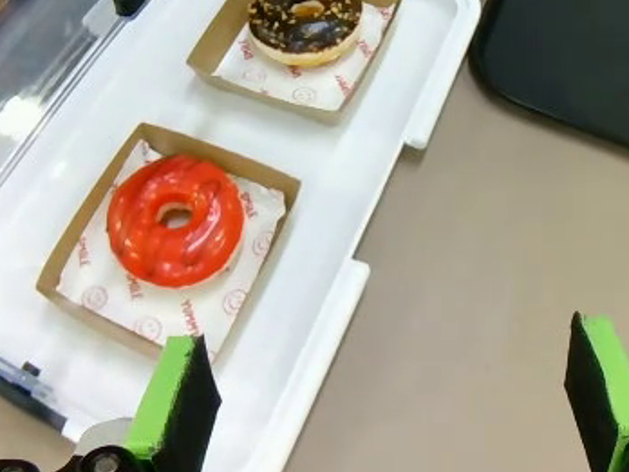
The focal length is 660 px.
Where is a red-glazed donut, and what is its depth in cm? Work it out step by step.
Pixel: (165, 255)
Edge pixels: (110, 243), (239, 200)
Apparent size = √((239 − 110)² + (243 − 200)²) = 136 px
Physical size ≈ 9.0 cm
Distance = focal length × physical size ÷ apparent size = 660 × 9.0 ÷ 136 = 43.7 cm
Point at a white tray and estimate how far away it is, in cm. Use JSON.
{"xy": [277, 355], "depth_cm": 39.6}
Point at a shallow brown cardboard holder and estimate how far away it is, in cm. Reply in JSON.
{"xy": [165, 141], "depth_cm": 46.0}
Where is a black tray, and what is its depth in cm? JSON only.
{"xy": [615, 33], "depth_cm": 55.6}
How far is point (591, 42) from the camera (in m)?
0.549
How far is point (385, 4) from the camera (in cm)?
55.3
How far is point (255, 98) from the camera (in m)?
0.489
